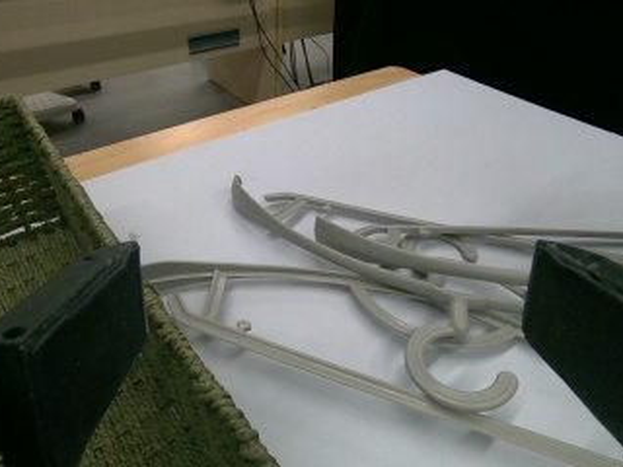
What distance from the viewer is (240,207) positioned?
0.384 meters

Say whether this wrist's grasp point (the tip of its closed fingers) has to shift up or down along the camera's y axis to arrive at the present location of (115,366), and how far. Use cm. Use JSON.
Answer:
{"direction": "down", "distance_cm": 1.8}

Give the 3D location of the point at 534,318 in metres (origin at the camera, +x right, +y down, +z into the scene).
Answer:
(0.048, 0.018, 0.094)

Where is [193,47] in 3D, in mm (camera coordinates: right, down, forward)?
(-424, -670, 1496)

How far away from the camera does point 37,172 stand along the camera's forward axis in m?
0.323

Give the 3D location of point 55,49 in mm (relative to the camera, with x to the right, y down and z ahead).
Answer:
(-755, -543, 1201)

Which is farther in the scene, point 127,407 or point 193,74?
point 193,74

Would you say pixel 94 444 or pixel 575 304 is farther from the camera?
pixel 94 444

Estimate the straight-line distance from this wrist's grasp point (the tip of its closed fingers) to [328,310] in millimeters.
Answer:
205

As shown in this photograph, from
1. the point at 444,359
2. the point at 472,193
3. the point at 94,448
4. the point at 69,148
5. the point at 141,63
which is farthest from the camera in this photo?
the point at 69,148

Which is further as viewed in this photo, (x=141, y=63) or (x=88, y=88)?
(x=88, y=88)

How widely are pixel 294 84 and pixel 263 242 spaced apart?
167.5 centimetres

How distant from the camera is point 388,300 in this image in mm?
322

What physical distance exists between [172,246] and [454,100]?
0.465 metres

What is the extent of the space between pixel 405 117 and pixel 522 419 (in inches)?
16.02

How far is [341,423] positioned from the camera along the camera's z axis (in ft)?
0.816

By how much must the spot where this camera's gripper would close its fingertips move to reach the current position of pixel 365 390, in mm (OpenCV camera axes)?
(27, 83, 131)

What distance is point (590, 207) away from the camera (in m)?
0.432

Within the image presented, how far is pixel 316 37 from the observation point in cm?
200.7

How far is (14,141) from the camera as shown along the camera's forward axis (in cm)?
30.1

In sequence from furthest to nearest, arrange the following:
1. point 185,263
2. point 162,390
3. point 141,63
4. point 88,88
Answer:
1. point 88,88
2. point 141,63
3. point 185,263
4. point 162,390

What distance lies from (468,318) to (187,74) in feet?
7.362

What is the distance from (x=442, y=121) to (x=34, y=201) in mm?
475

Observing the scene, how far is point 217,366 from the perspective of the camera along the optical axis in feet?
0.887

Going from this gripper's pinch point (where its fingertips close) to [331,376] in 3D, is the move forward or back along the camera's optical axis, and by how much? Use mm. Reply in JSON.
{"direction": "forward", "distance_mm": 138}

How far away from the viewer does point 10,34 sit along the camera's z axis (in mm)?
1115
